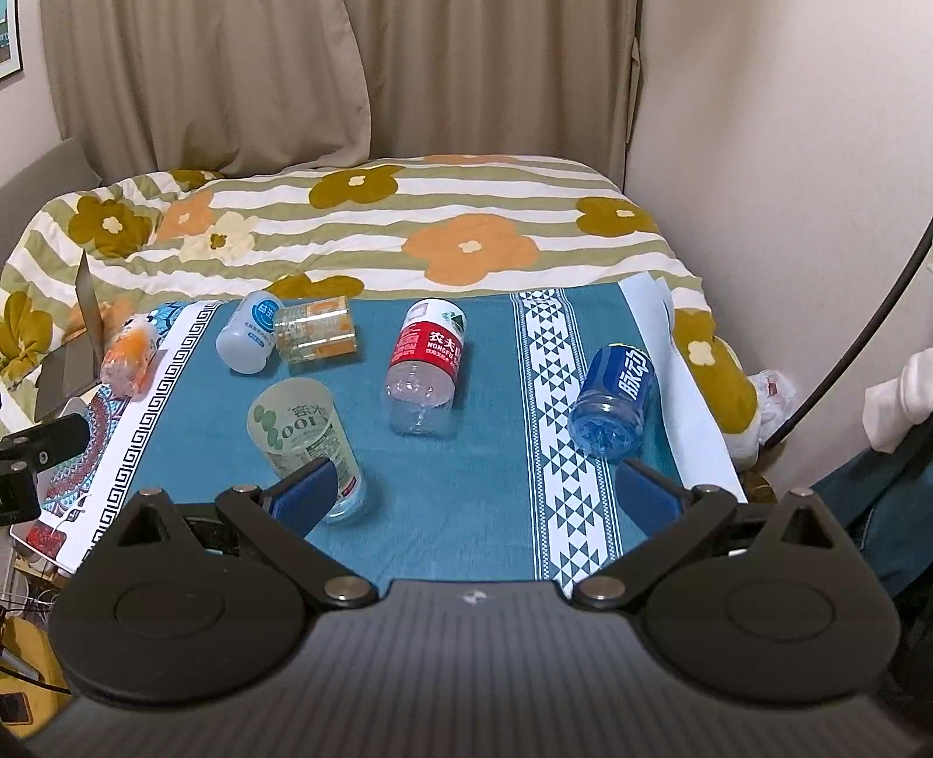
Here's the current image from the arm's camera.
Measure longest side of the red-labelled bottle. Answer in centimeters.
13.1
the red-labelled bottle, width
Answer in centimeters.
6.1
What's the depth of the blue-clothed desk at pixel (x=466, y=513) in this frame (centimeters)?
32.8
